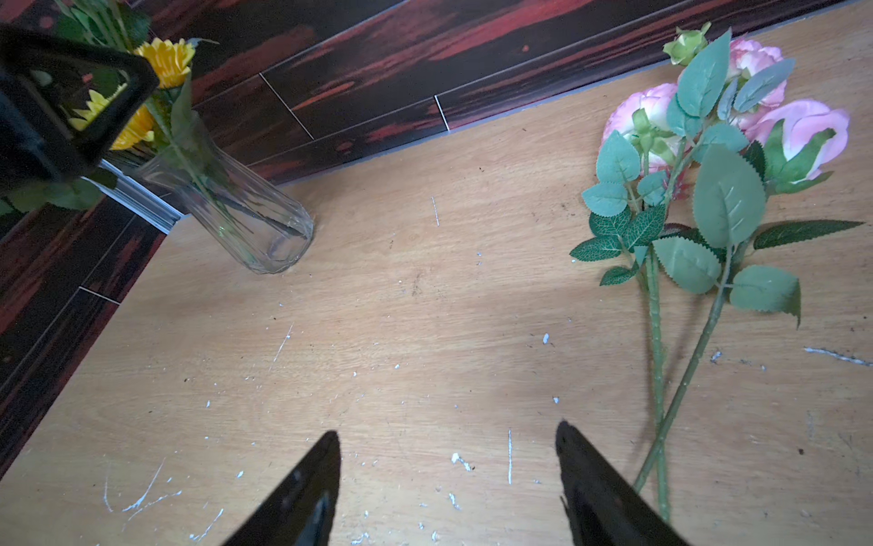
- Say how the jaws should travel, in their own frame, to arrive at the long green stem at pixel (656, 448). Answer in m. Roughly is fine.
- Right by 0.13 metres, down by 0.09 metres, forward by 0.06 metres
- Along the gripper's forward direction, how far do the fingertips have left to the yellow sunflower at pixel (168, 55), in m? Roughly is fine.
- Roughly 0.26 metres
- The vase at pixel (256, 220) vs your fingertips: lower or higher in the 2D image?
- Higher
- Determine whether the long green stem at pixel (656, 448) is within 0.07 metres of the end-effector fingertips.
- No
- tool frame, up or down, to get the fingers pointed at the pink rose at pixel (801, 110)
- Up
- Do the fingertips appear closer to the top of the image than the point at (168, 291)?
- No
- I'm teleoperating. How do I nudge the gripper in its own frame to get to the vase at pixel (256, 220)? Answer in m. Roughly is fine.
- Left by 0.24 metres, down by 0.03 metres, forward by 0.31 metres
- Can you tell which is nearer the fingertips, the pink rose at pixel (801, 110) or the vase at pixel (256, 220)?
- The pink rose
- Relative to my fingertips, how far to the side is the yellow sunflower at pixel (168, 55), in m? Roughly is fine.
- Left by 0.25 metres
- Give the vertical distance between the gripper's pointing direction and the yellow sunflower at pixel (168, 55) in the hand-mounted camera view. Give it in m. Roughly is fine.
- Up by 0.13 metres
